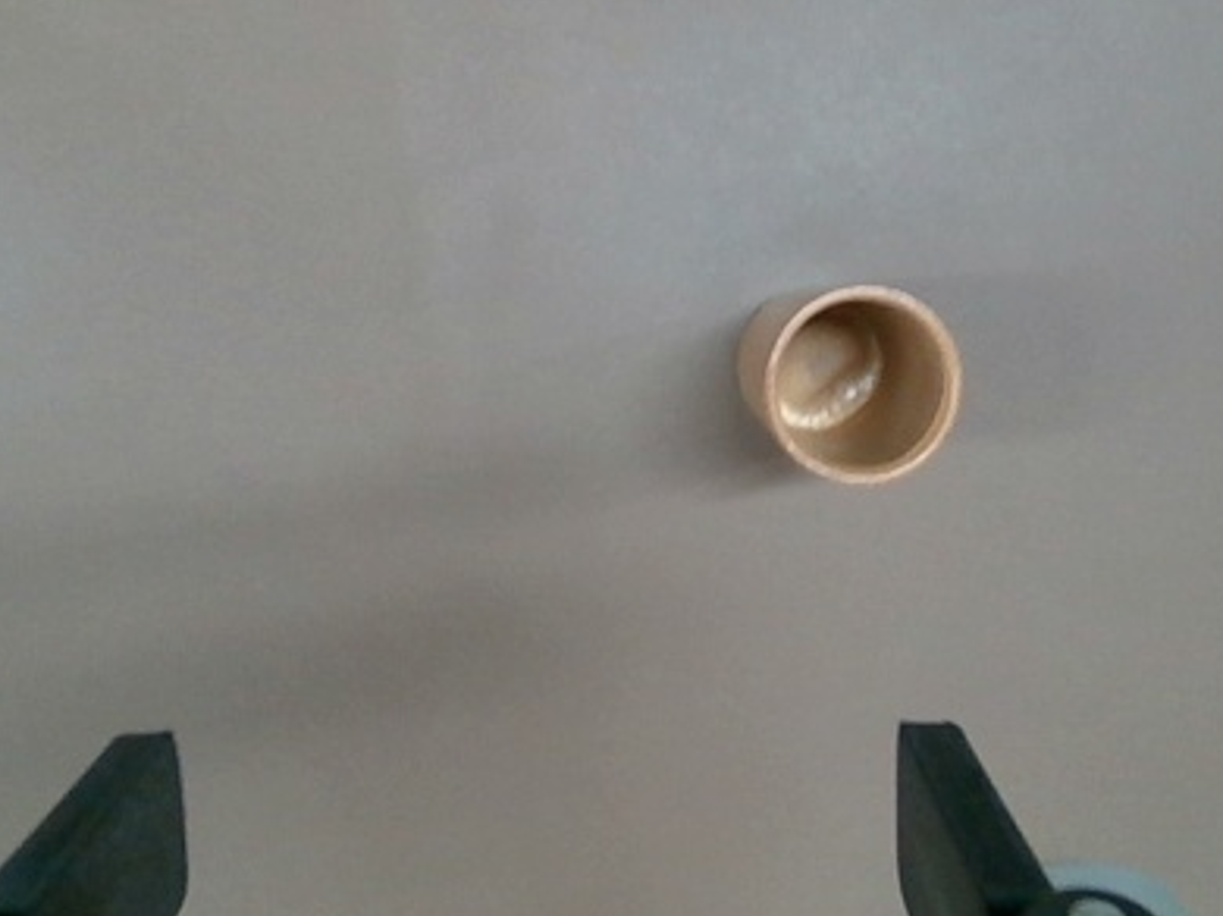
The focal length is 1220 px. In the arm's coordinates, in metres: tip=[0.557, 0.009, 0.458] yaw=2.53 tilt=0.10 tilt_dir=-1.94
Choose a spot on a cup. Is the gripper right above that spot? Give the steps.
Cup: pixel (848, 371)
Going straight down, the gripper lands at: (614, 405)
Offset right in the image ≈ 0.115 m
Offset up in the image ≈ 0.017 m
Image right, in the arm's axes = (cos(yaw), sin(yaw)) = (cos(2.53), sin(2.53)) = (-0.819, 0.574)
Image up, in the arm's axes = (-sin(yaw), cos(yaw)) = (-0.574, -0.819)
Move = offset right × image right + offset up × image up = 0.115 × (-0.819, 0.574) + 0.017 × (-0.574, -0.819) = (-0.104, 0.052) m
Goal = tip + move = (0.557, 0.009) + (-0.104, 0.052) = (0.453, 0.061) m
Length of the move = √((-0.104)² + 0.052²) = 0.116 m
Lined up (within 0.02 m)? 0.116 ≥ 0.02, so no
